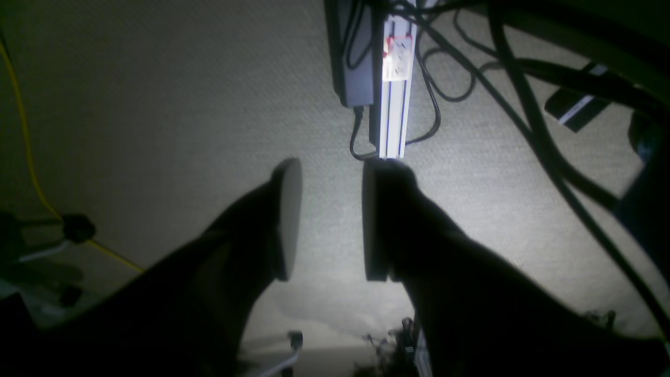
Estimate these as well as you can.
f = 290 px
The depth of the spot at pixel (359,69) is 524 mm.
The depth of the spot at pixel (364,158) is 714 mm.
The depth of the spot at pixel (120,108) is 611 mm.
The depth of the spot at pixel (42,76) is 566 mm.
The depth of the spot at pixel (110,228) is 827 mm.
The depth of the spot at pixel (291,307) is 1146 mm.
